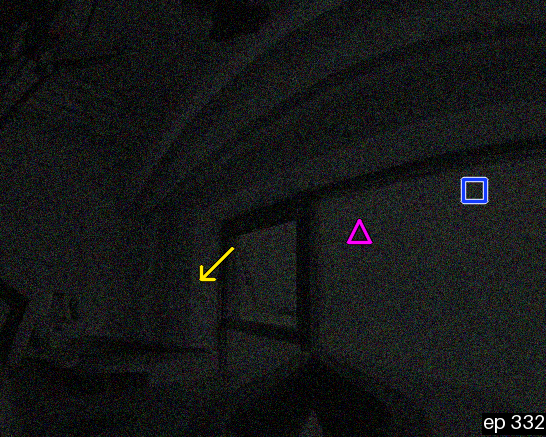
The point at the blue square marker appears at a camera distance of 642mm.
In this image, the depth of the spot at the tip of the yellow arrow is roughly 1509mm.
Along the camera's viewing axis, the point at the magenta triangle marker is 992mm out.
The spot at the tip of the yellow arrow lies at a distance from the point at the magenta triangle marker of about 1210mm.
